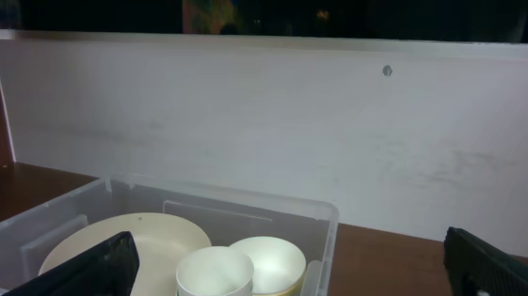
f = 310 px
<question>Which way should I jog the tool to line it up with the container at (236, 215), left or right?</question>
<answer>left</answer>
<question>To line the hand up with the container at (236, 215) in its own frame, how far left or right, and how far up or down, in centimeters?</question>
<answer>7.8 left, 25.2 down</answer>
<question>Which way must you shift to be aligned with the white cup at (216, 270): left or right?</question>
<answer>left</answer>
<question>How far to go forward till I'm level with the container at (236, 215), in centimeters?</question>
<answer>32.4</answer>
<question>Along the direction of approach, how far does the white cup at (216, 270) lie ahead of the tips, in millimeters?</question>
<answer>162</answer>
